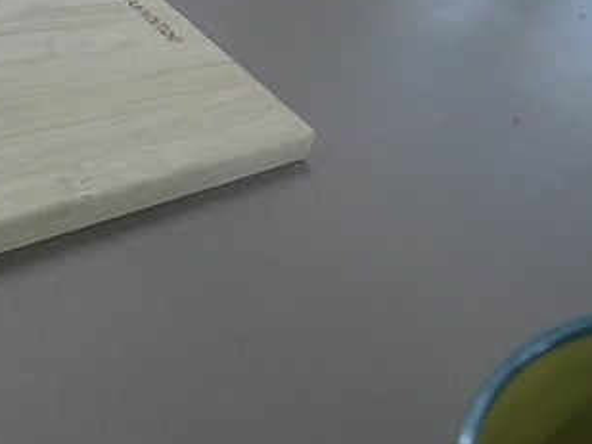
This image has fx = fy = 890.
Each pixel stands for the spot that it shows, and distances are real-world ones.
### Compute the norm of the vector from the spot at (458, 48) to the spot at (326, 75). Answer in a sentence.
Measured in 3D, the distance from the spot at (458, 48) to the spot at (326, 75) is 156mm.

### Compute the norm of the vector from the spot at (276, 312) to the spot at (154, 203). Answer in a sentence.
Measured in 3D, the distance from the spot at (276, 312) to the spot at (154, 203) is 70mm.

### Compute the norm of the vector from the spot at (299, 366) to the spot at (456, 123). Answer in a sentence.
Measured in 3D, the distance from the spot at (299, 366) to the spot at (456, 123) is 263mm.

### From the camera's point of view, which is nearer: the spot at (276, 312) or the spot at (326, 75)? Answer in a sentence.
The spot at (276, 312) and the spot at (326, 75) differ in depth, and the closer of them is the spot at (276, 312).

### Do you think the spot at (456, 123) or the spot at (523, 389) is closer to the camera? Answer in a sentence.
Of the spot at (456, 123) and the spot at (523, 389), the shallower in depth is the spot at (523, 389).

### Is the spot at (299, 366) in excess of 230mm from the lens? Write 1 for yes and 0 for no.
1

### Give the depth of the spot at (154, 203) relative to the camera. Answer in a sentence.
From the viewpoint of this photo, the spot at (154, 203) is 370mm away.

### Looking at this photo, what's the depth of the spot at (458, 48)? Answer in a sentence.
The spot at (458, 48) has a depth from the camera of 648mm.

